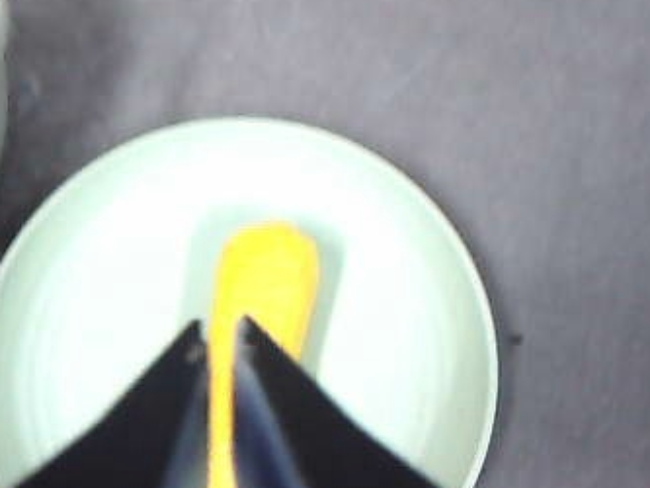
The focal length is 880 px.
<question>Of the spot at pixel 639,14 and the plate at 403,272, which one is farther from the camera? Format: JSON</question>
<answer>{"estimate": "spot at pixel 639,14"}</answer>
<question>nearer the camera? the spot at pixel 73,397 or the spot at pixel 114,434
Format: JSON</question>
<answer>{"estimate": "spot at pixel 114,434"}</answer>
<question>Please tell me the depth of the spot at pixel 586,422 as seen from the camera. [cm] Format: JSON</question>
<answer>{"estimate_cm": 35.4}</answer>
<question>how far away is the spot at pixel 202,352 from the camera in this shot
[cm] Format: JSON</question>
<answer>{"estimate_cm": 11.8}</answer>
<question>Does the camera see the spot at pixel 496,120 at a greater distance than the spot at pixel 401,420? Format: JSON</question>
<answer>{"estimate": true}</answer>
